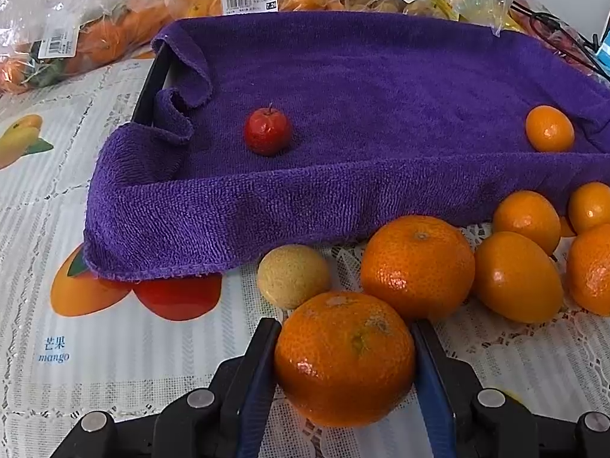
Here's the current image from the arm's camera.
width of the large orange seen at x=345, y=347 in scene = 0.038 m.
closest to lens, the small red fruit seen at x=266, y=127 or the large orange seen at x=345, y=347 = The large orange.
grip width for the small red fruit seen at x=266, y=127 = 0.024 m.
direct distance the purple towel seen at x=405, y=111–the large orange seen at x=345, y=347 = 0.174 m.
